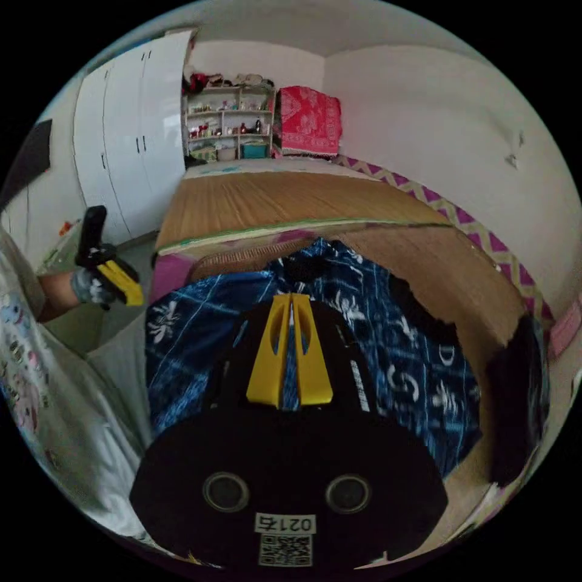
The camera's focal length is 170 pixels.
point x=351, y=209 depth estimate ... 75.5 cm
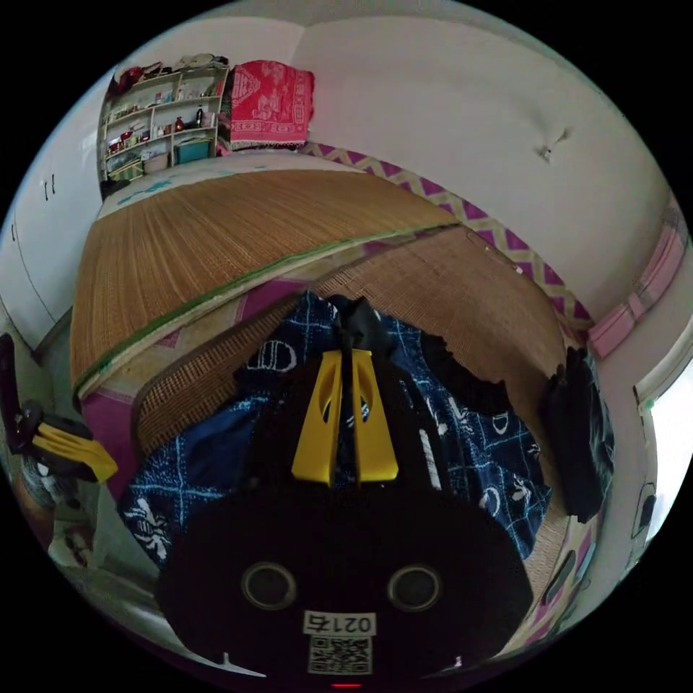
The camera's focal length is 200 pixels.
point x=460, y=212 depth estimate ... 141.4 cm
